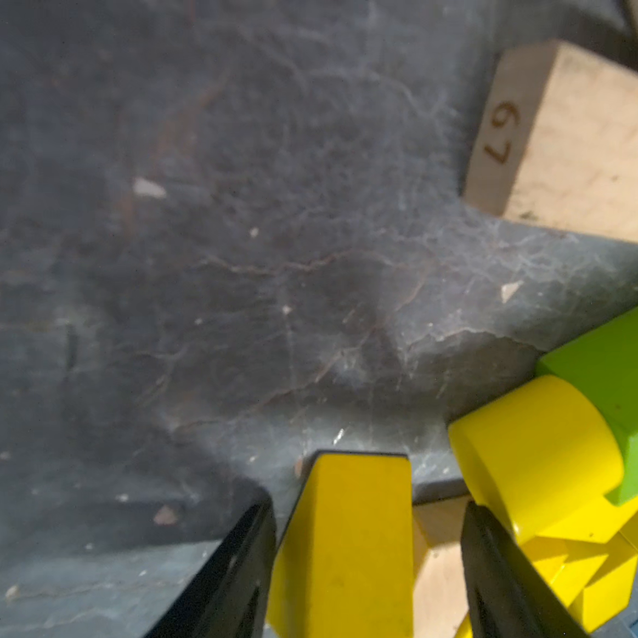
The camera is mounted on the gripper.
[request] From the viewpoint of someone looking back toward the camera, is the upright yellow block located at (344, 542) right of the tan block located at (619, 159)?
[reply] yes
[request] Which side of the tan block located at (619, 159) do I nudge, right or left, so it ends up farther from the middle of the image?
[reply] left
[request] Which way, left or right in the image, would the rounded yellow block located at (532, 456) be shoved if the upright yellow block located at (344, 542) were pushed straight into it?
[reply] right
